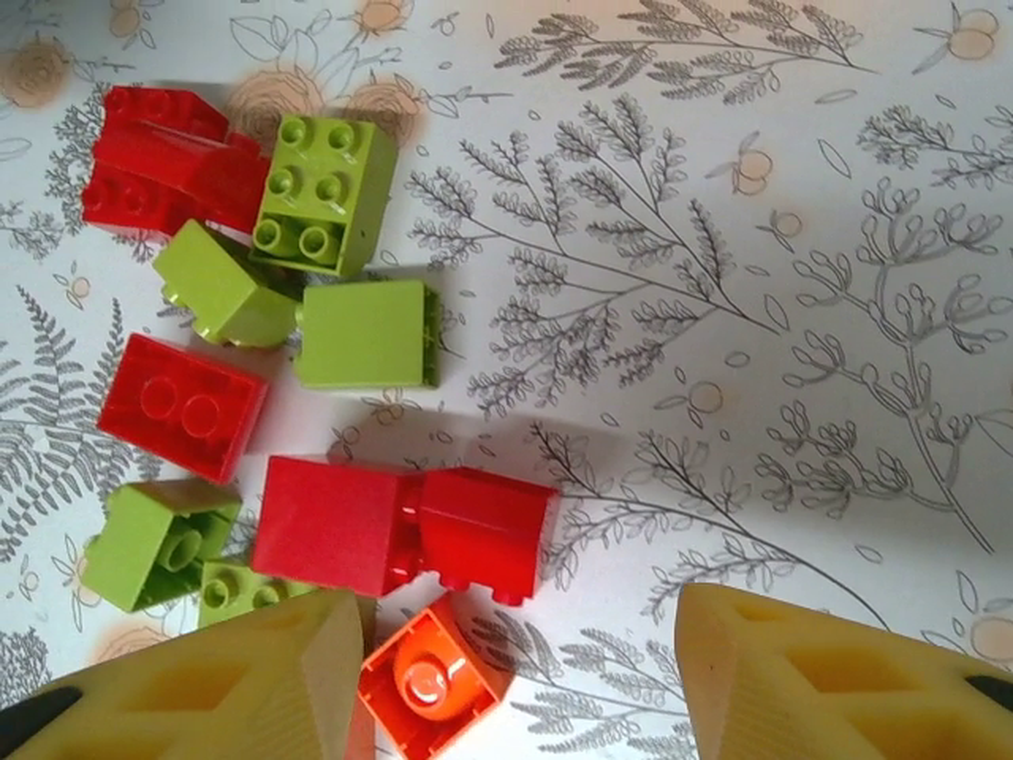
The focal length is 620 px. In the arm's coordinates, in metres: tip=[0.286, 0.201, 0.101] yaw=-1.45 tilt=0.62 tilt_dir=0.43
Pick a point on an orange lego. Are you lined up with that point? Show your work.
Orange lego: at (432, 684)
Where the gripper would land if lowered straight down: (580, 546)
Offset right in the picture ≈ -0.041 m
Offset up in the picture ≈ -0.035 m
Picture right, in the arm's axes = (cos(yaw), sin(yaw)) = (cos(-1.45), sin(-1.45)) = (0.121, -0.993)
Picture up, in the arm's axes = (-sin(yaw), cos(yaw)) = (0.993, 0.121)
Move = offset right × picture right + offset up × picture up = -0.041 × (0.121, -0.993) + (-0.035) × (0.993, 0.121) = (-0.040, 0.036) m
Target = tip + move = (0.286, 0.201) + (-0.040, 0.036) = (0.246, 0.237) m
Length of the move = √((-0.040)² + 0.036²) = 0.054 m
Lined up (within 0.02 m)? 0.054 ≥ 0.02, so no
